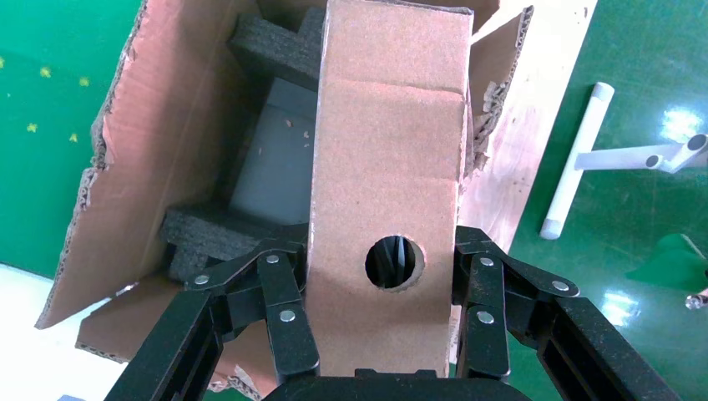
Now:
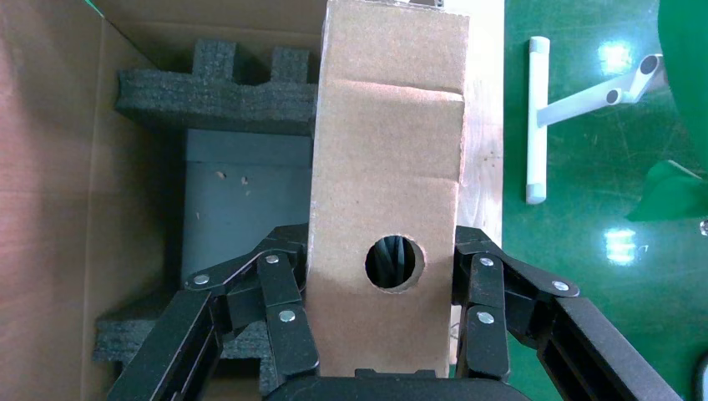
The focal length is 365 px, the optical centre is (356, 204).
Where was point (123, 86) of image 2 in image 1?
[240, 27]
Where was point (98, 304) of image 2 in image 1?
[172, 196]
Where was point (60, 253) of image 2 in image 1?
[164, 146]
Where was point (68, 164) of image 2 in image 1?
[188, 79]
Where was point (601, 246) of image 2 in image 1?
[596, 298]
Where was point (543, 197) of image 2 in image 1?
[557, 235]
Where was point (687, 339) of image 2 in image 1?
out of view
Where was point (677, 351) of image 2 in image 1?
out of view
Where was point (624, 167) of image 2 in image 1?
[644, 232]
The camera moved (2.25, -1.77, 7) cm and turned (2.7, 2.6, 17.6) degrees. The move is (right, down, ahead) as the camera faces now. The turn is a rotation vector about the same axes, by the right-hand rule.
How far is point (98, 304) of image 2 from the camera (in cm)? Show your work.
In image 1: (172, 196)
Lens distortion: small
With the camera's turn undone = (172, 196) rotated by (-2.7, -2.6, -17.6) degrees = (159, 273)
Disparity in x = 159 − 98 = 61 px
Pixels from centre = 159 − 356 = -197 px
Depth = (focal length × move right − pixels from centre × move ahead) / disparity = (365 × 2.25 − (-197) × 7) / 61 = (821.25 − (-1379)) / 61 = 2200.25 / 61 = 36.1 cm
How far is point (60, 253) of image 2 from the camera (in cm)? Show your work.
In image 1: (164, 146)
Lens distortion: small
With the camera's turn undone = (164, 146) rotated by (-2.7, -2.6, -17.6) degrees = (137, 227)
Disparity in x = 137 − 60 = 77 px
Pixels from centre = 137 − 356 = -219 px
Depth = (focal length × move right − pixels from centre × move ahead) / disparity = (365 × 2.25 − (-219) × 7) / 77 = (821.25 − (-1533)) / 77 = 2354.25 / 77 = 30.6 cm
